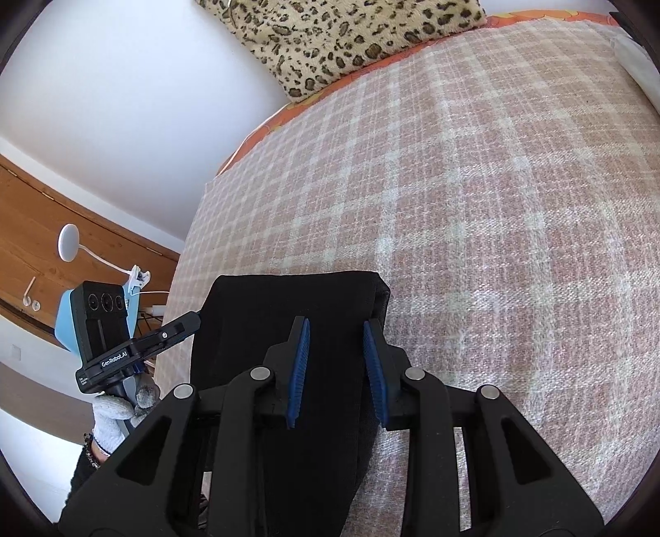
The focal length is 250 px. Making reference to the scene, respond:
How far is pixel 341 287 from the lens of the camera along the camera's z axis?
6.03 inches

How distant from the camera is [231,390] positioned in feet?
0.227

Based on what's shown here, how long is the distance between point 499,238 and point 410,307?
63mm

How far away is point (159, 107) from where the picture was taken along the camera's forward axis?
0.507 m

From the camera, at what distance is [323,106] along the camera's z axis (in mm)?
312

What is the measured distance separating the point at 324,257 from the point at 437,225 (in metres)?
0.088

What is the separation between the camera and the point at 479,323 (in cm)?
10.9

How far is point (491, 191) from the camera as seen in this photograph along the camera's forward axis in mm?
126

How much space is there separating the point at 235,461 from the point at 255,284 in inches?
7.34

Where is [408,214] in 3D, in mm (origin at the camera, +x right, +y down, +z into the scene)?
(50, -30, 160)

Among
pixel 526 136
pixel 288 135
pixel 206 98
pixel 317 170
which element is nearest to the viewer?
pixel 526 136

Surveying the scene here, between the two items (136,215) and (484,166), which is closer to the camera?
(484,166)

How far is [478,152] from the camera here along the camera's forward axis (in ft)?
0.457

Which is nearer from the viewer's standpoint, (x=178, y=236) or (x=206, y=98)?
(x=206, y=98)

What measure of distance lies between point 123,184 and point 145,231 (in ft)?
1.757

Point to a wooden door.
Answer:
(41, 231)

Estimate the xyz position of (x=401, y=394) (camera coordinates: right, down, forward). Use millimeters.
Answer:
(21, 41, 69)

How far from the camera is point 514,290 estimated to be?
0.103 metres
